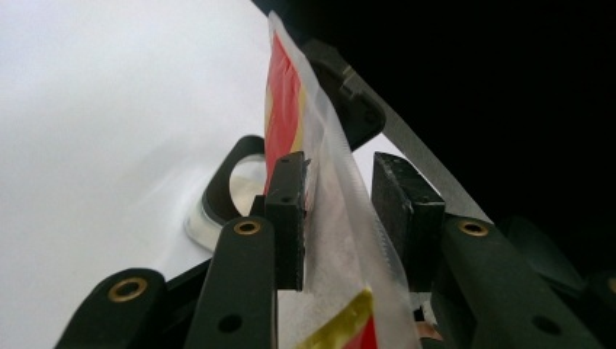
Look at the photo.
**Given 35 millimeters, is pixel <295, 191> nearer the camera than that?**
nope

**How far from the camera would you say pixel <118, 87> is? Roughly is fine.**
284 millimeters

**what's the gap in depth from pixel <429, 223> to pixel <237, 210>
Roughly is fine.**
135 millimeters

**Compare the depth of pixel <230, 169> and pixel <118, 188>; which is closer to the camera?**
pixel <230, 169>

**How distant is pixel <295, 191> from pixel <204, 220>? Roughly is fine.**
182 millimeters

**Tell me how far into the scene pixel <204, 220> sits, measured from the camera. Roughly is fine.**
244 millimeters

